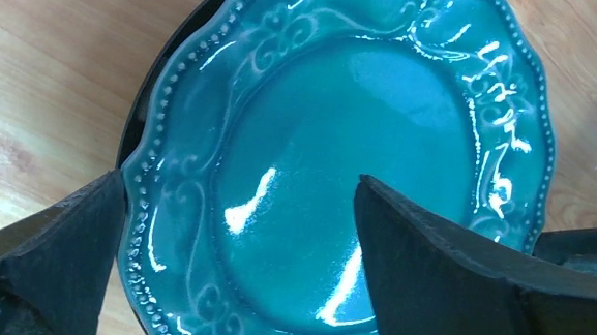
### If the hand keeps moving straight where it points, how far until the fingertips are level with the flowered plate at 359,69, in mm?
It's 55 mm.

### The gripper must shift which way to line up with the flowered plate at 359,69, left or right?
I'd say right.

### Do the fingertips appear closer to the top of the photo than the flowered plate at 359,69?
No.

